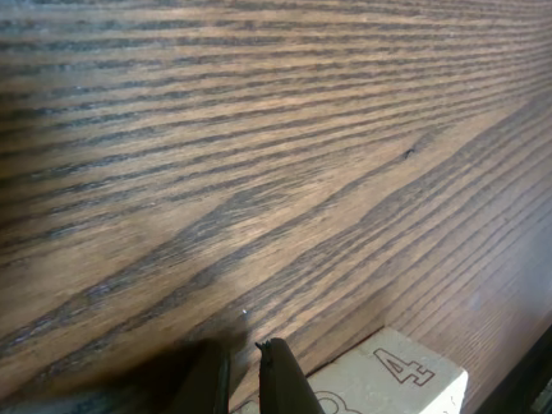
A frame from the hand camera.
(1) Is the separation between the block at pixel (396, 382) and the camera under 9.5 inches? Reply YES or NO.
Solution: YES
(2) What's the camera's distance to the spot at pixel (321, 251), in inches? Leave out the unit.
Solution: 4.4
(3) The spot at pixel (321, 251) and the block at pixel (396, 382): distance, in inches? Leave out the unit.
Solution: 1.9
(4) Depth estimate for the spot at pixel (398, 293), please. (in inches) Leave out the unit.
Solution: 5.9
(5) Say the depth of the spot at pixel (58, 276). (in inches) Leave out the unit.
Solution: 2.5
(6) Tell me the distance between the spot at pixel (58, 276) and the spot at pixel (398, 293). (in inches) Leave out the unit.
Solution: 4.7
